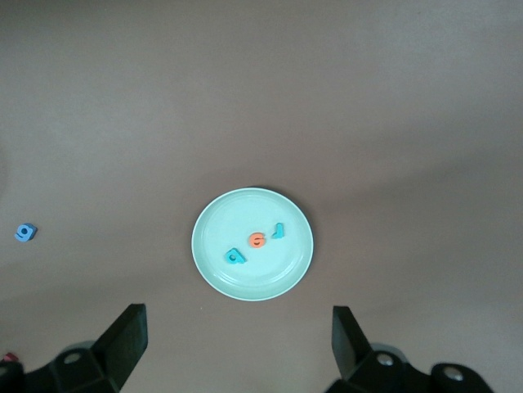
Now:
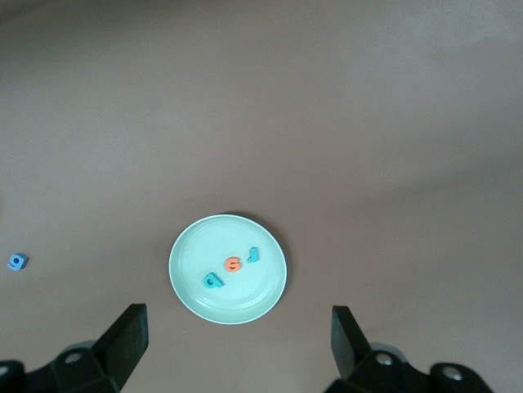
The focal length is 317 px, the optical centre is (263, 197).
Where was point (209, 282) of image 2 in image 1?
[231, 258]
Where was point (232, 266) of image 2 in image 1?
[256, 242]
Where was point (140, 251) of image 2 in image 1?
[159, 225]
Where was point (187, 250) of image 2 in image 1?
[210, 224]
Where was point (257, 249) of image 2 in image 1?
[282, 225]
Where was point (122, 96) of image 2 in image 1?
[148, 57]
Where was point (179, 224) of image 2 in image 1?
[203, 197]
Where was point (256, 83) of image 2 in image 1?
[293, 51]
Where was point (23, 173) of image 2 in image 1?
[35, 138]
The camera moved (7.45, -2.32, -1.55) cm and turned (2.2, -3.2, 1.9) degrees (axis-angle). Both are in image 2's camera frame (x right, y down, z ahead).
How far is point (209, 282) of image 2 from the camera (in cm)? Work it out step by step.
Match in image 1: (231, 258)
Lens distortion: small
Corrected for the turn = (231, 258) rotated by (-2.2, 3.2, -1.9) degrees = (251, 271)
Disparity in x = 251 - 209 = 42 px
Pixels from centre = 251 - 263 = -12 px
Depth = (focal length * move right - pixels from centre * move ahead) / disparity = (317 * 7.45 - (-12) * (-1.55)) / 42 = (2361.65 - 18.6) / 42 = 2343.05 / 42 = 55.8 cm
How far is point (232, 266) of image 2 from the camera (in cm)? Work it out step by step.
Match in image 1: (256, 242)
Lens distortion: small
Corrected for the turn = (256, 242) rotated by (-2.2, 3.2, -1.9) degrees = (275, 254)
Disparity in x = 275 - 232 = 43 px
Pixels from centre = 275 - 263 = 12 px
Depth = (focal length * move right - pixels from centre * move ahead) / disparity = (317 * 7.45 - 12 * (-1.55)) / 43 = (2361.65 - (-18.6)) / 43 = 2380.25 / 43 = 55.4 cm
